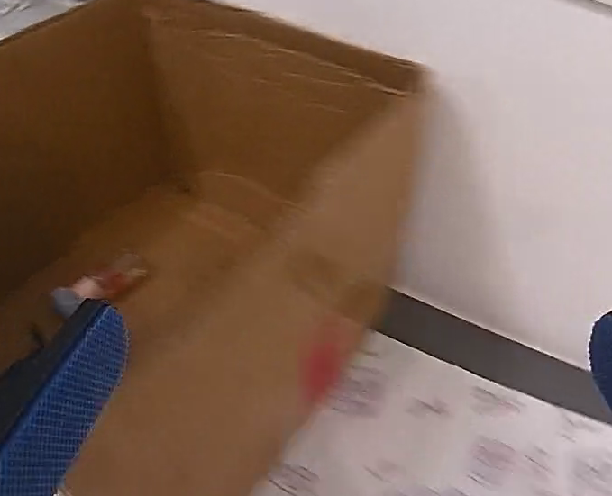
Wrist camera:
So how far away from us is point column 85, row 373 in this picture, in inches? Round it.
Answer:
Estimated at 4 inches.
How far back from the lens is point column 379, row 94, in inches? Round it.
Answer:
14 inches or so.
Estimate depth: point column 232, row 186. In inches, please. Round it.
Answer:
Looks like 20 inches.
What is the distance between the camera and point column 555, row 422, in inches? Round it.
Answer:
Its depth is about 15 inches.
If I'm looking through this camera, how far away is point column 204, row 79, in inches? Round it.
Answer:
Close to 17 inches.
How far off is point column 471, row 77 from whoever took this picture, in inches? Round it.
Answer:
It's 13 inches away.
